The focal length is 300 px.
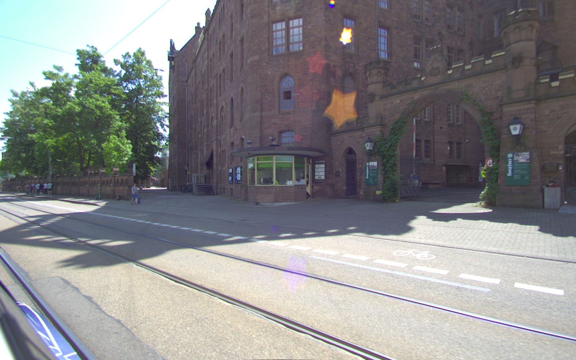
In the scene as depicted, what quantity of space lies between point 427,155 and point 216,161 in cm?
2008

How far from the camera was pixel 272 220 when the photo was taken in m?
12.3

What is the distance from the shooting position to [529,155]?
11.4 m

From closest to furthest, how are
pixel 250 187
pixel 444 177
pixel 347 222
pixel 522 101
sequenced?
1. pixel 347 222
2. pixel 522 101
3. pixel 250 187
4. pixel 444 177

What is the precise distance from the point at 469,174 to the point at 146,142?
137 feet

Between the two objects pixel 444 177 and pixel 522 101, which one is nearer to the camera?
pixel 522 101

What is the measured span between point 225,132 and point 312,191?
485 inches

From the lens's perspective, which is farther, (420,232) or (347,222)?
(347,222)

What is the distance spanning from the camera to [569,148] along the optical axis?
11153 mm

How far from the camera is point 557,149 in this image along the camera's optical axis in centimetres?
1107

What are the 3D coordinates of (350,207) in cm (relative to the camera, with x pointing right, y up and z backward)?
(331, -134, -1475)

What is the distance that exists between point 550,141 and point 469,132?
52.0 feet

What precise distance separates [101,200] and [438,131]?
30.2m

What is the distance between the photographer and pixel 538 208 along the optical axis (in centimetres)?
1102

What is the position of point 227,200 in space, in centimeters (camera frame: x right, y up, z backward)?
(-455, -167, -2415)

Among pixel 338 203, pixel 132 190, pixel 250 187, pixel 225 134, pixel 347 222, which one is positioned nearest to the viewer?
pixel 347 222

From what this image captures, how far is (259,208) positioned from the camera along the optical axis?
16.2 meters

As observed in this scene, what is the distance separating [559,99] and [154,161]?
4465cm

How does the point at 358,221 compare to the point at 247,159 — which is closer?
the point at 358,221

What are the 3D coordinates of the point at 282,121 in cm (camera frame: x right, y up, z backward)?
(-5, 377, -2028)

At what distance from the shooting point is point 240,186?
23305 mm

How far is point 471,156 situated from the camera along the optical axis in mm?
25831

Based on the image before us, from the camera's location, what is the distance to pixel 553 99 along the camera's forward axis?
1114 centimetres
